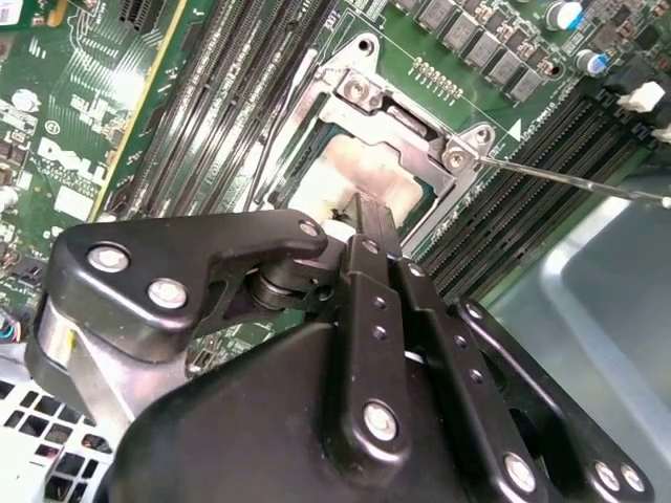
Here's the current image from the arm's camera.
Quick check: how far is pixel (136, 147) from the lever at (577, 181)? (Unit: cm) 13.8 centimeters
Pixel (192, 135) — depth? (Unit: cm) 15.5 centimeters
Is the lever at (577, 181) located more distant from the camera compared to pixel (480, 100)? No
